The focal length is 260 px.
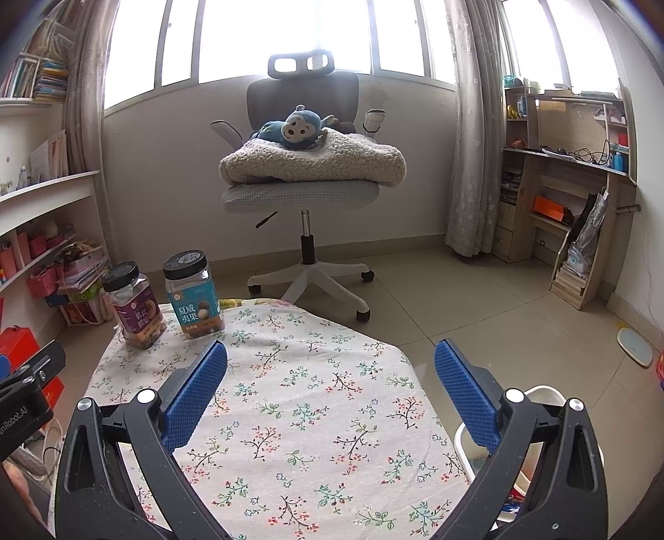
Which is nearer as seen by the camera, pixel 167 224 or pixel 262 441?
pixel 262 441

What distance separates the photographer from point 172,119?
0.936 m

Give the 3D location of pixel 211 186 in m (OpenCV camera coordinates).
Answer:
(-0.615, -0.433, 1.148)

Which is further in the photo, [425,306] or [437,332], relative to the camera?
[425,306]

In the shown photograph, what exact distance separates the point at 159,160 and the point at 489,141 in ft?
5.710

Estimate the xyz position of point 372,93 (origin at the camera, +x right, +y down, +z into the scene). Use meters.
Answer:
(0.222, -0.970, 1.142)

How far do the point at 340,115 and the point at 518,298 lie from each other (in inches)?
46.23

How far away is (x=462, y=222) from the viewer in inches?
50.60

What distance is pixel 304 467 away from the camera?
241 mm

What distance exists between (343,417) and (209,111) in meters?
1.349

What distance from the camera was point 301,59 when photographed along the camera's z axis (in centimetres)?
89.6

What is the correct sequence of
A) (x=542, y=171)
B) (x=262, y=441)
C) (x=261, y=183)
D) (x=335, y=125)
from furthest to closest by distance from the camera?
(x=542, y=171) → (x=335, y=125) → (x=261, y=183) → (x=262, y=441)

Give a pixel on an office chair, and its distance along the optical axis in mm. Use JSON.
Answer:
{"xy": [301, 197], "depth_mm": 676}

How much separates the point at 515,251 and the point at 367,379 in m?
1.496

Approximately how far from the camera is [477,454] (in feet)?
1.095

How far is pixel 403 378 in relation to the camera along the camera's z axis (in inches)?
14.48

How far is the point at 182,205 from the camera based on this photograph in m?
1.140

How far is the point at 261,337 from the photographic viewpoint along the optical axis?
462 millimetres
